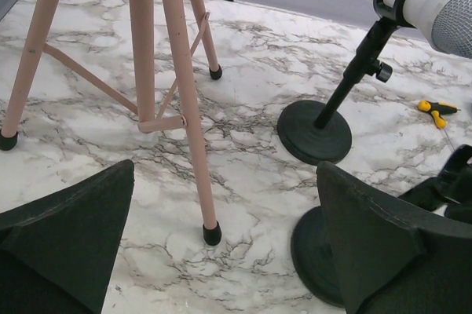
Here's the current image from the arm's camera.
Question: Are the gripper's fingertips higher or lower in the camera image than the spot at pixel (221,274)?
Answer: higher

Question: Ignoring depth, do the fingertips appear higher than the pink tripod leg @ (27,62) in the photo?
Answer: no

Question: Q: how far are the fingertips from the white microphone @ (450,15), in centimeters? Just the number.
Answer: 19.8

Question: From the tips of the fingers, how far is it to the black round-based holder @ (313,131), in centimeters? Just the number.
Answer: 30.8

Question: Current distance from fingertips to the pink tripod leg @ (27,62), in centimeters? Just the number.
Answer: 22.7

